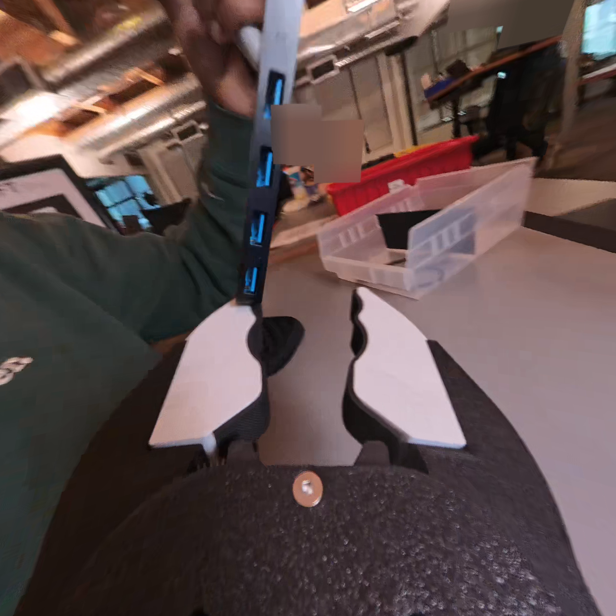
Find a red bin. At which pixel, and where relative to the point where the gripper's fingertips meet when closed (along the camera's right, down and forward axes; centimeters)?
[400,173], offset (26.3, -37.4, 59.1)

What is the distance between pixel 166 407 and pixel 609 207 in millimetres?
622

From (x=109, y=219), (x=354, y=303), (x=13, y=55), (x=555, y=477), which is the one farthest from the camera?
(x=13, y=55)

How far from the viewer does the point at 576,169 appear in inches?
106.37

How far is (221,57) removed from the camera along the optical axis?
0.212 meters

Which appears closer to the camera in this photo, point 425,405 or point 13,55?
point 425,405

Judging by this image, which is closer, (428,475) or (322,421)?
(428,475)

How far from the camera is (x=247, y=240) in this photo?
0.097 metres

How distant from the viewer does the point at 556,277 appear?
0.988ft

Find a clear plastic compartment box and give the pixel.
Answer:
[423,240]

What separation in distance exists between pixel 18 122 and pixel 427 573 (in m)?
5.313

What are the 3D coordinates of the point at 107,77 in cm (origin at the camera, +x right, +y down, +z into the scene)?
(-239.7, -276.6, 309.7)

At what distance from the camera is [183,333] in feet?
1.466

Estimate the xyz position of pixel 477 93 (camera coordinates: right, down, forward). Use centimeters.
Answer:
(232.1, -293.0, 353.0)

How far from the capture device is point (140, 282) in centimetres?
39.3

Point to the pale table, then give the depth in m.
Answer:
[500,350], 0.242 m

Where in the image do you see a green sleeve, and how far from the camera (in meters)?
(100,283), 0.346 meters

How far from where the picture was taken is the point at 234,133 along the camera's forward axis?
255mm

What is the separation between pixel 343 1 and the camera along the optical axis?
12.757 ft

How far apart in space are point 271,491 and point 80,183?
819mm

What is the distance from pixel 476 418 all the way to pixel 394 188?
2.665 ft
